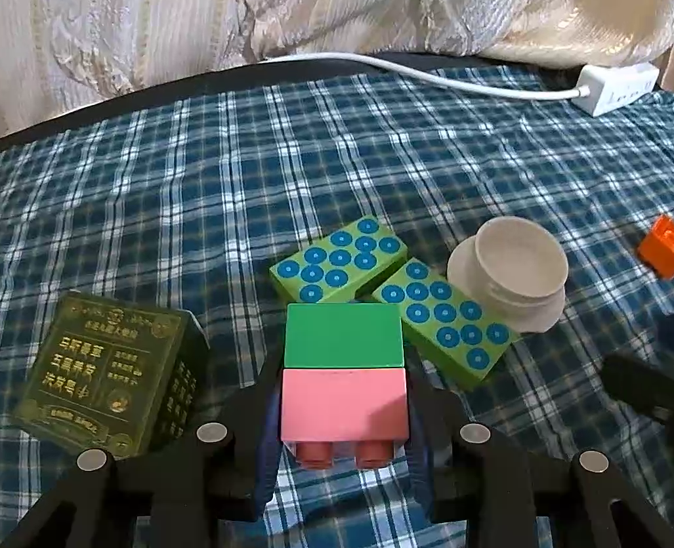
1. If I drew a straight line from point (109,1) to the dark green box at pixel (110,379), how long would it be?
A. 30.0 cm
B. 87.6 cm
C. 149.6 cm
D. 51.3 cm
A. 30.0 cm
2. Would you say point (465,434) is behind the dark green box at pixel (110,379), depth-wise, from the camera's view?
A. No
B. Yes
A. No
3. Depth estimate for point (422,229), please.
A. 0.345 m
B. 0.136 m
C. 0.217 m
C. 0.217 m
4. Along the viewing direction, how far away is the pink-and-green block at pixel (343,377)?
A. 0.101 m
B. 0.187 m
A. 0.101 m
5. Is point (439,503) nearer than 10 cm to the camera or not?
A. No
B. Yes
B. Yes
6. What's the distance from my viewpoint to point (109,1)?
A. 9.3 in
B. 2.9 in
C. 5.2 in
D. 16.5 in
A. 9.3 in
